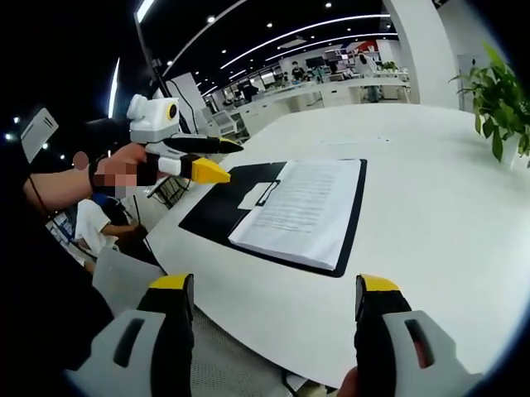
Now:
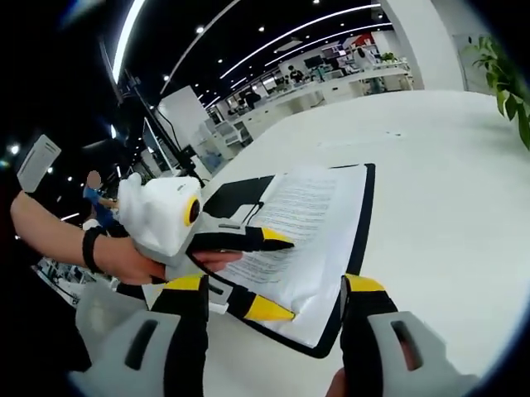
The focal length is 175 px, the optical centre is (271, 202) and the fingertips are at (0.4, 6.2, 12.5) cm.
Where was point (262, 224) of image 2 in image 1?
[277, 200]
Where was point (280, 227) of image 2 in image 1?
[290, 205]
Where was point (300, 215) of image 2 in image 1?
[306, 196]
